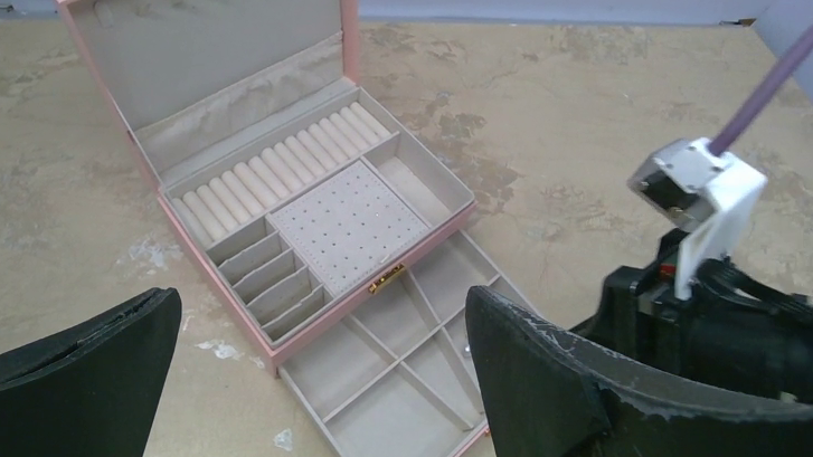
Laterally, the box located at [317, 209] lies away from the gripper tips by 1.7 centimeters to the left.
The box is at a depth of 42.1 centimeters.
